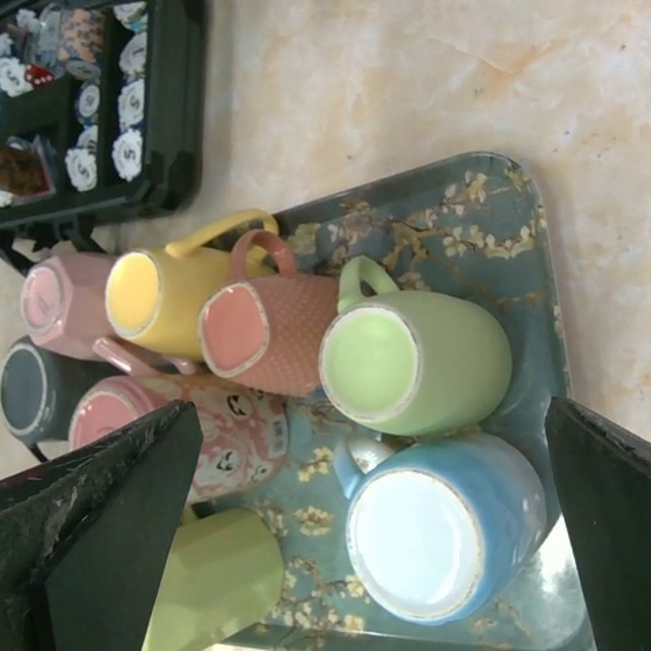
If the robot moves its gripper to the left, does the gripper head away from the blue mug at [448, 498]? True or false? true
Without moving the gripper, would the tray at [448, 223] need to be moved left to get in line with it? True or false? true
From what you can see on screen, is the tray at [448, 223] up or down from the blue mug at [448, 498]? up
